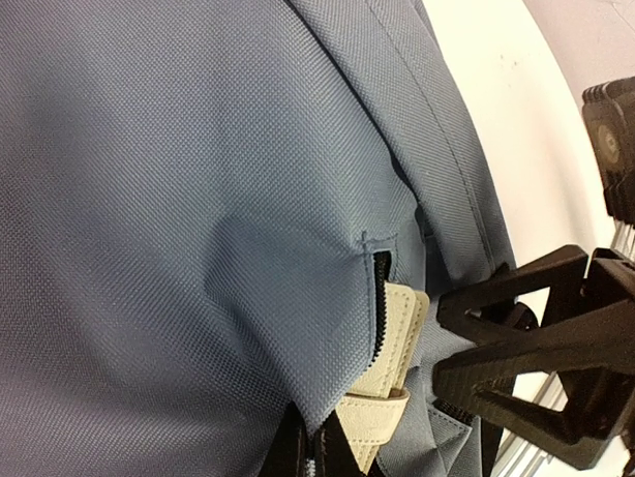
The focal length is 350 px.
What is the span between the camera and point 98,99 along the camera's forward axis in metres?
0.092

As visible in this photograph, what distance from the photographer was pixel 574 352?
90 millimetres

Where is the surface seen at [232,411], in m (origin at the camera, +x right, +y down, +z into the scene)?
(-0.028, 0.057, 0.105)

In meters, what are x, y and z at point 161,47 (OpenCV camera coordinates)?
(-0.052, -0.064, 0.098)

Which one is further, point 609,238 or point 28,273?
point 609,238

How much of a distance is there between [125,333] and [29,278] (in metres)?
0.036

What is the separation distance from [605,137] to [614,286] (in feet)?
0.207

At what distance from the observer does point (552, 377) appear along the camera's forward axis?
0.291 metres

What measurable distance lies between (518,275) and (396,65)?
0.352 ft

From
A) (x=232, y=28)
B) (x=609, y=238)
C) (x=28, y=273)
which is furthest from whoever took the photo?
(x=609, y=238)

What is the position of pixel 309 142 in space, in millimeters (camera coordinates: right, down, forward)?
(-2, -31, 110)

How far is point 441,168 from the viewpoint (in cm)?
13.4

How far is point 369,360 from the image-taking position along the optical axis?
95mm

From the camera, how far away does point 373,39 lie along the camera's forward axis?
0.368 ft

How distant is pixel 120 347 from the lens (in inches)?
3.78

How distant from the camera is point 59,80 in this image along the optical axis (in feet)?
0.280

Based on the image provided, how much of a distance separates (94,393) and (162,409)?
23 mm

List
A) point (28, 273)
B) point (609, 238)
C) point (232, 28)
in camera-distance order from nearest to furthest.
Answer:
point (28, 273)
point (232, 28)
point (609, 238)

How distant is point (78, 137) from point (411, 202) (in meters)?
0.124

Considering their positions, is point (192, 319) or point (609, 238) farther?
point (609, 238)

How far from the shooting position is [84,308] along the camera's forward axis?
0.092 m

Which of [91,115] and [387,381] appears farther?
[387,381]

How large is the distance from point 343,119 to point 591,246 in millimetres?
413
